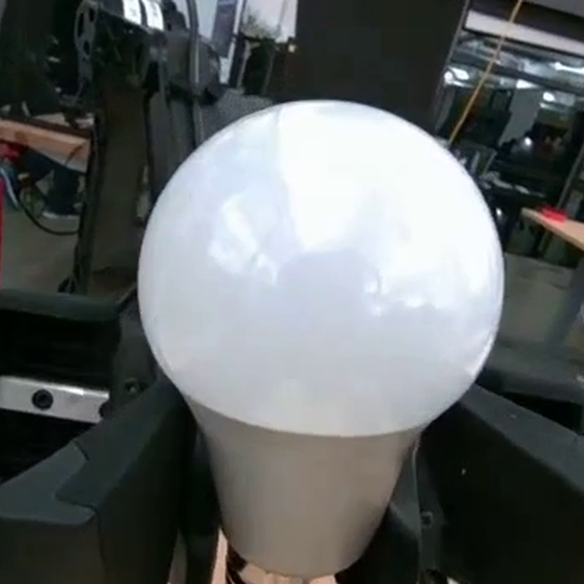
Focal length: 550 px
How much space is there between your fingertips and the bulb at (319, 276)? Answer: 50 millimeters
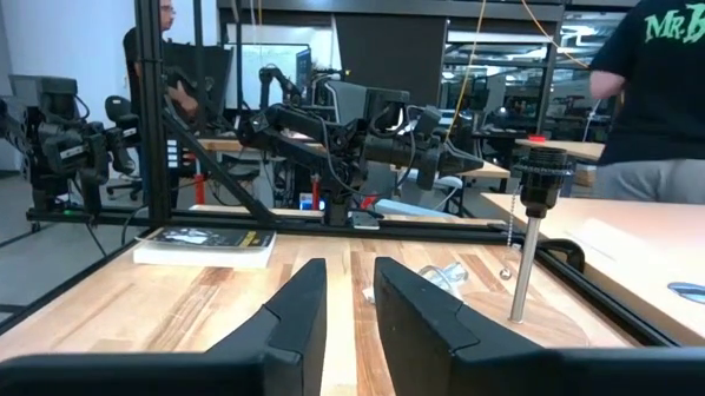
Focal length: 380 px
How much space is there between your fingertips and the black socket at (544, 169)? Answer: 325 millimeters
